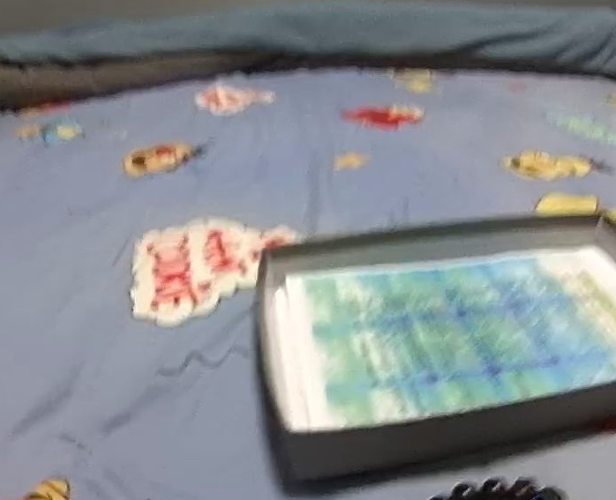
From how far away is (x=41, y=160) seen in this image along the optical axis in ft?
2.392

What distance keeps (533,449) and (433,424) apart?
6.7 cm

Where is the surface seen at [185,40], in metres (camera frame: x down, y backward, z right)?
(-0.468, -1.111, -0.259)

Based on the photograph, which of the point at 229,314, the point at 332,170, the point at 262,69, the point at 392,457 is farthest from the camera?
the point at 262,69

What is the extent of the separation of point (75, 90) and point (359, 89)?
59.6 cm

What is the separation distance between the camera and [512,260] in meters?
0.419

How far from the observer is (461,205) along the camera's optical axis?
1.723 ft

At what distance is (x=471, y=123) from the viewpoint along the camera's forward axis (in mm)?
792

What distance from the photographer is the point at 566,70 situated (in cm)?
117.5

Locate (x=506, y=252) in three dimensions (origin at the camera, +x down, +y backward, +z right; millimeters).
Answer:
(-2, -424, 161)

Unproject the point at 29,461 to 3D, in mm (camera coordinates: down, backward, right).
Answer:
(113, -260, -158)

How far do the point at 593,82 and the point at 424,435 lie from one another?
1.198 metres

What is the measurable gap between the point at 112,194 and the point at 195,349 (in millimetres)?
327

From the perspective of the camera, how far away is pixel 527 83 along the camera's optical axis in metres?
1.066

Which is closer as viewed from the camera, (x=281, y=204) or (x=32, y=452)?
(x=32, y=452)

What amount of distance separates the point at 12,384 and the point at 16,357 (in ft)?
0.097

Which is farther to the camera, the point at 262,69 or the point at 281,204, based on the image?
the point at 262,69

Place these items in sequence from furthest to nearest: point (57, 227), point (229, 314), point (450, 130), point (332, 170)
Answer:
point (450, 130) > point (332, 170) > point (57, 227) > point (229, 314)

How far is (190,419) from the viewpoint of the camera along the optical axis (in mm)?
292

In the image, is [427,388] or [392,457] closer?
[392,457]

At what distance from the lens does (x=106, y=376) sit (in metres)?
0.325

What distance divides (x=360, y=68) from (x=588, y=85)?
0.520 m

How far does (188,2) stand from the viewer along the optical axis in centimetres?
210.2
